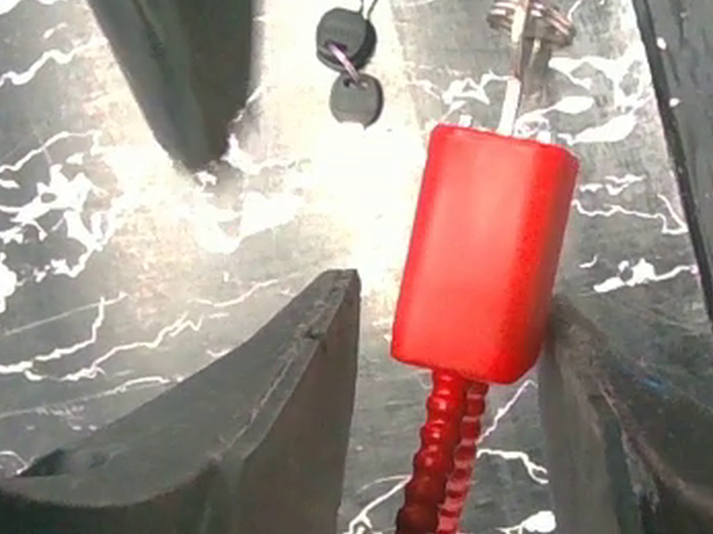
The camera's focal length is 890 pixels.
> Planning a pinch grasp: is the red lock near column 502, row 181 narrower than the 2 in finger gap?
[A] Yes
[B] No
[A] Yes
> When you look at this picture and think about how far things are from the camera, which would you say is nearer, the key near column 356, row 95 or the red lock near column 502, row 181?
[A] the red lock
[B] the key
[A] the red lock
